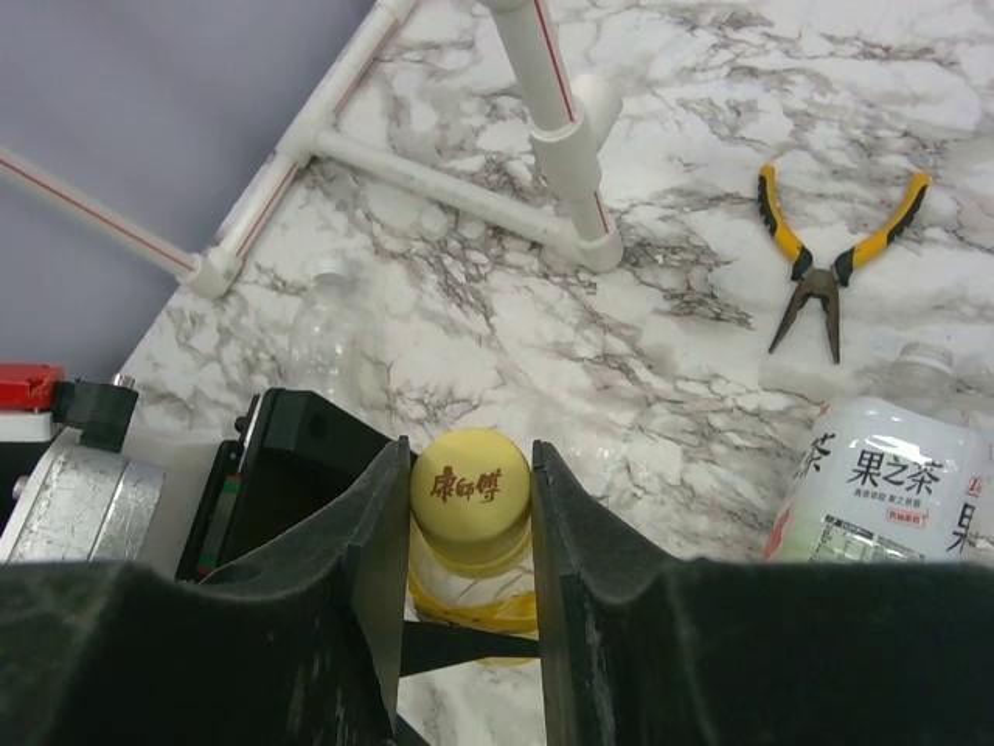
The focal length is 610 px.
<question>Which way, left or right in the image, would the bottle near 892,470 be shoved if the yellow cap near 471,477 were pushed straight into it?</question>
<answer>right</answer>
<question>If the camera image is displayed rotated a half-turn, which side, left or right, would the yellow cap near 471,477 be on relative to the bottle near 892,470?</question>
<answer>right</answer>
<question>Suppose you skip the bottle near 892,470 except when it is nearer the camera than the yellow cap near 471,477. Do you skip the bottle near 892,470?</question>
<answer>yes</answer>
